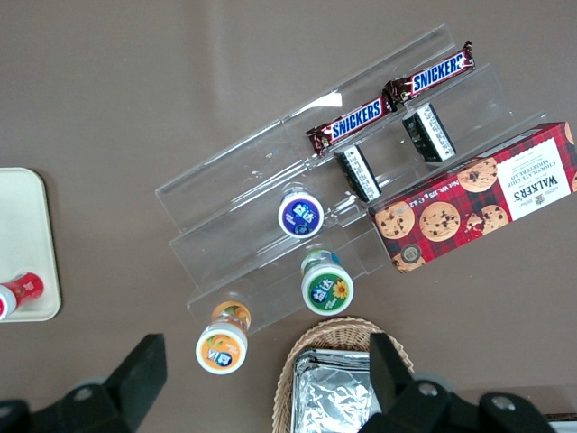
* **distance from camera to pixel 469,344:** 24.9 inches
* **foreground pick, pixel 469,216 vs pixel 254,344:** pixel 469,216
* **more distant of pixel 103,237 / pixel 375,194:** pixel 103,237
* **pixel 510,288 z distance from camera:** 24.2 inches
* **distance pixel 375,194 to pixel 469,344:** 14.7 inches
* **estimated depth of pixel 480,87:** 21.7 inches
